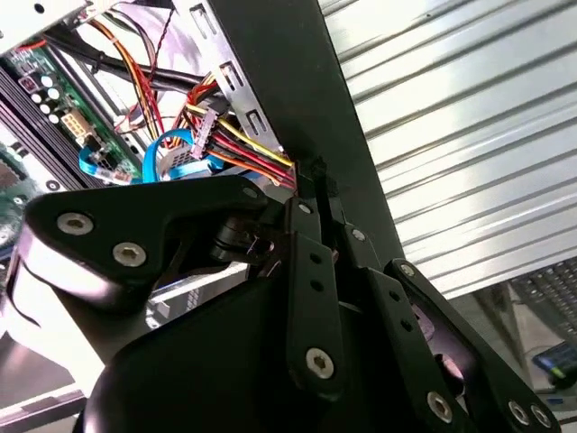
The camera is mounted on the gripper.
Operator: Find the distance between pixel (x=562, y=39) and pixel (x=122, y=318). [centimeters] Format: JSON
Robot: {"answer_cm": 40.6}
Operator: Please tell me the depth of pixel (x=122, y=318) as seen from the camera. [centimeters] Format: JSON
Robot: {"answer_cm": 7.1}
Operator: Could you work out the distance between pixel (x=117, y=13) and pixel (x=90, y=372)? [centimeters] Format: JSON
Robot: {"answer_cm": 26.7}
Operator: Distance, pixel (x=557, y=23) to pixel (x=429, y=34)? [centimeters] Format: JSON
Robot: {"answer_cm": 11.1}
Operator: Would you say pixel (x=401, y=212) or pixel (x=557, y=23) is farther from the camera? Format: JSON
Robot: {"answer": "pixel (x=401, y=212)"}
Operator: Which is farther away in this picture, pixel (x=562, y=39) or pixel (x=117, y=13)? Format: JSON
Robot: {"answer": "pixel (x=562, y=39)"}
Operator: distance from camera to pixel (x=429, y=34)? [centimeters] Format: JSON
Robot: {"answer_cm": 30.2}
Operator: What's the depth of pixel (x=90, y=372) in this frame? [centimeters] Format: JSON
Robot: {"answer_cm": 6.6}
